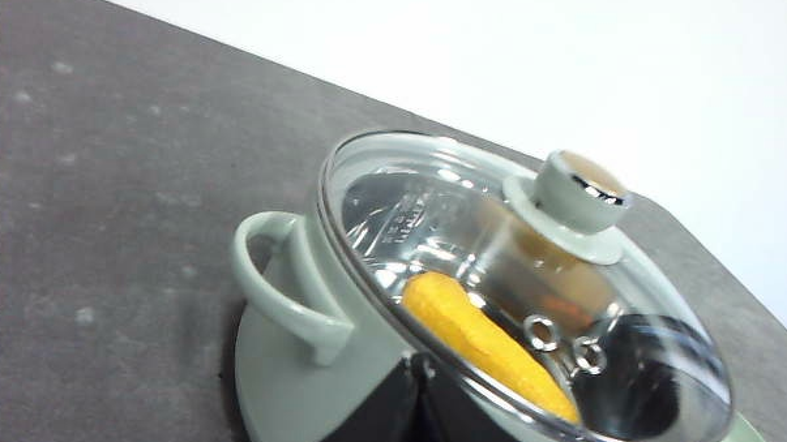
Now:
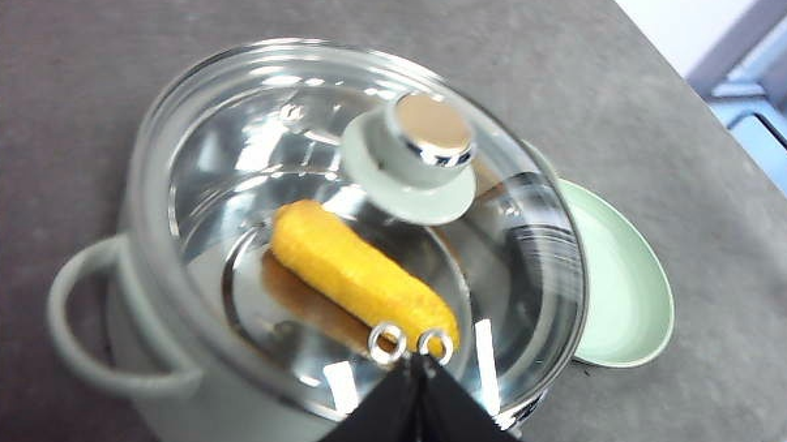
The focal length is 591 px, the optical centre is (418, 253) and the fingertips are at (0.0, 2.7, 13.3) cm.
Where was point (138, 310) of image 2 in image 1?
[306, 271]
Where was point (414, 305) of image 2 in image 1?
[536, 383]
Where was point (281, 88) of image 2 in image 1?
[436, 179]
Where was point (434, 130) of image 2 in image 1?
[596, 175]
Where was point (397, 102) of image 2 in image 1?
[562, 153]
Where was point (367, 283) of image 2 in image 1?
[491, 351]
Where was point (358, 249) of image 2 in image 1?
[484, 322]
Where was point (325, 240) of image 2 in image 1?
[454, 304]
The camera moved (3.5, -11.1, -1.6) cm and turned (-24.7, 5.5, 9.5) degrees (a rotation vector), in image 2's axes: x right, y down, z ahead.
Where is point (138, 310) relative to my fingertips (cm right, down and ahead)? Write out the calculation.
Same point in image 1: (306, 271)
Lens distortion: small
With the camera's turn undone = (306, 271) rotated by (24.7, -5.5, -9.5) degrees = (216, 27)
Parallax in y = 27 - 310 = -283 px
Pixels from centre = 27 - 253 = -226 px
Depth = (focal length * move down - pixels from centre * move ahead) / parallax = (591 * (-11.1) - (-226) * (-1.6)) / (-283) = (-6560.1 - 361.6) / (-283) = -6921.7 / (-283) = 24.5 cm
Right of the camera = (x - centre x) * depth / focal length = (138 - 418) * 24.5 / 591 = -11.6 cm
Down from the camera = (y - centre y) * depth / focal length = (310 - 253) * 24.5 / 591 = 2.4 cm
From the fingertips = (right, down, depth) - fingertips = (-11.6, 2.4, 24.5) - (0.0, 2.7, 13.3) = (-11.6, -0.3, 11.2) cm
Would the fingertips close on that exact spot? no
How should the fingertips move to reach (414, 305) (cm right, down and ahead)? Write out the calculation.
Same point in image 1: (536, 383)
Lens distortion: small
With the camera's turn undone = (536, 383) rotated by (24.7, -5.5, -9.5) degrees = (476, 109)
Parallax in y = 109 - 305 = -196 px
Pixels from centre = 109 - 253 = -144 px
Depth = (focal length * move down - pixels from centre * move ahead) / parallax = (591 * (-11.1) - (-144) * (-1.6)) / (-196) = (-6560.1 - 230.4) / (-196) = -6790.5 / (-196) = 34.6 cm
Right of the camera = (x - centre x) * depth / focal length = (414 - 418) * 34.6 / 591 = -0.2 cm
Down from the camera = (y - centre y) * depth / focal length = (305 - 253) * 34.6 / 591 = 3.0 cm
From the fingertips = (right, down, depth) - fingertips = (-0.2, 3.0, 34.6) - (0.0, 2.7, 13.3) = (-0.2, 0.3, 21.3) cm
Would the fingertips close on that exact spot? no
